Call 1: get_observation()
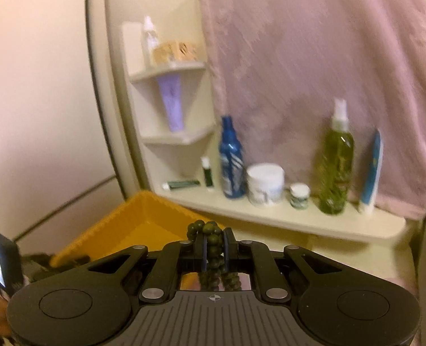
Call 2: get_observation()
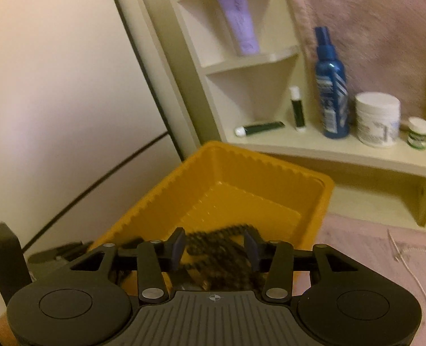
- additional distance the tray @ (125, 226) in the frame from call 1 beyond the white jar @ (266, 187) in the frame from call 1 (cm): 7.0
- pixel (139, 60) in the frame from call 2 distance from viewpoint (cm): 42.3
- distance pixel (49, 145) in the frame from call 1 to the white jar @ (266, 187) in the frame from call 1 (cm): 51.1
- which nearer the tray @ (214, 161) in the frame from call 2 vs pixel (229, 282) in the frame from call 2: pixel (229, 282) in the frame from call 2
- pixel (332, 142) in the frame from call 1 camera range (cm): 27.2
